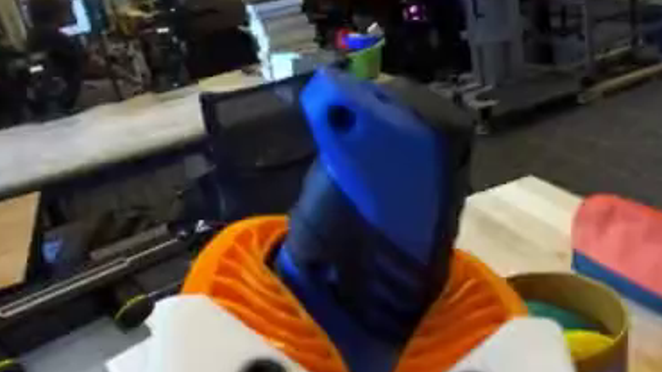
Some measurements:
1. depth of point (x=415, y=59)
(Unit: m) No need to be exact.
~4.76 meters.
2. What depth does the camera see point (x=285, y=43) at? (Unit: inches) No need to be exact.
~111 inches.
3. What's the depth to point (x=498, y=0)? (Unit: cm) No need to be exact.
~420 centimeters.
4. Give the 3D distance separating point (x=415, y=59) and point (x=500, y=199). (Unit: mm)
~3911 millimeters.
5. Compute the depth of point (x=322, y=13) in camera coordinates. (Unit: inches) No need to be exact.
~175 inches.
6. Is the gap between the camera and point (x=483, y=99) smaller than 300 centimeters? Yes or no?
No.
